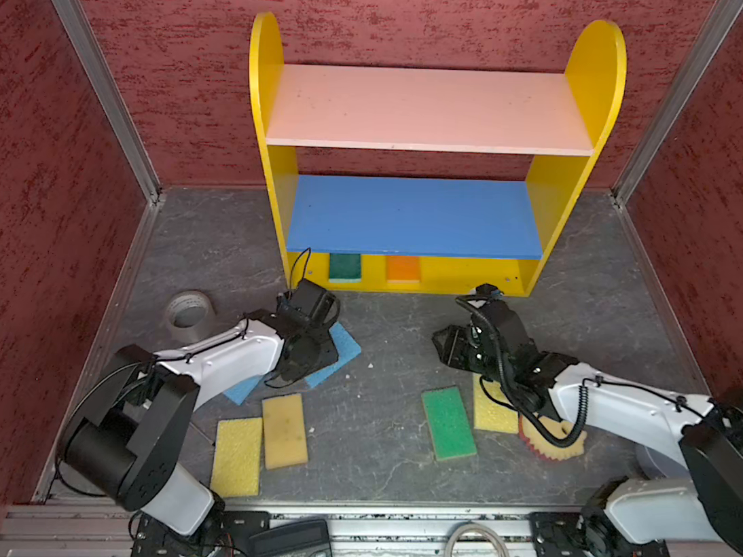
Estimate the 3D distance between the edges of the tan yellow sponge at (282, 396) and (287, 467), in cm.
11.6
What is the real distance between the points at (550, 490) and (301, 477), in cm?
40.8
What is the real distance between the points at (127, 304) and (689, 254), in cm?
118.2
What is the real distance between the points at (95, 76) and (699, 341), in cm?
134.0
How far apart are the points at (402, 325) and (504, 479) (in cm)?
32.7
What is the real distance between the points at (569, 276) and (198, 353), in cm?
83.3
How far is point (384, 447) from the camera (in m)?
0.847
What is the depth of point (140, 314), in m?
1.019
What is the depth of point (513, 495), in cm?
79.9
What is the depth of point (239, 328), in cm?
62.4
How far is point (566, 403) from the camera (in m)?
0.610
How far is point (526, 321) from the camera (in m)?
1.010
